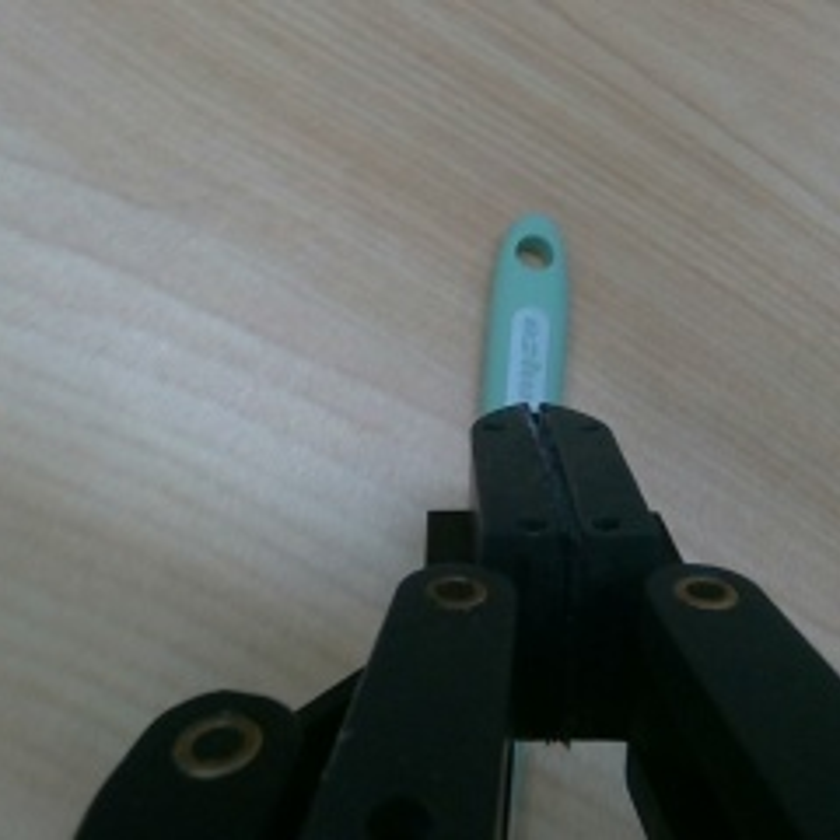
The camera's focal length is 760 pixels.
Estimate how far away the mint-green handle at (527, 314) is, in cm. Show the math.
Actual size ≈ 1.4 cm
Edge pixels: (492, 311), (565, 318)
Size in the image = √((565 − 492)² + (318 − 311)²) = 73 px
Distance = focal length × actual size ÷ size in the image = 760 × 1.4 ÷ 73 = 14.6 cm
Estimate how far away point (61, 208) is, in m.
0.143
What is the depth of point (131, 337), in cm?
13.8
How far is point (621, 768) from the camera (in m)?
0.129
